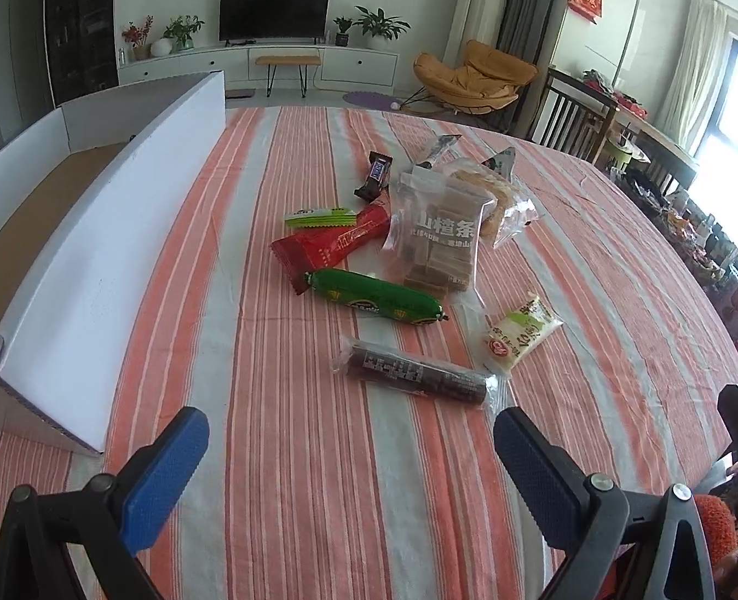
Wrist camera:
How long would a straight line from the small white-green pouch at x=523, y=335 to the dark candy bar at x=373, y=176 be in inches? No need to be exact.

9

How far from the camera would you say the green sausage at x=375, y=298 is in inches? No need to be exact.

9

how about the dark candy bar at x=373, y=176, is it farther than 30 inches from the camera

no

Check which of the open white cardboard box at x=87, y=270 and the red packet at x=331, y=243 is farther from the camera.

red packet

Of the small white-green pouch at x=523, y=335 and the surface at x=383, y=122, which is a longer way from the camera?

surface at x=383, y=122

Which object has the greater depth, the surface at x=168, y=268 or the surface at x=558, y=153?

surface at x=558, y=153

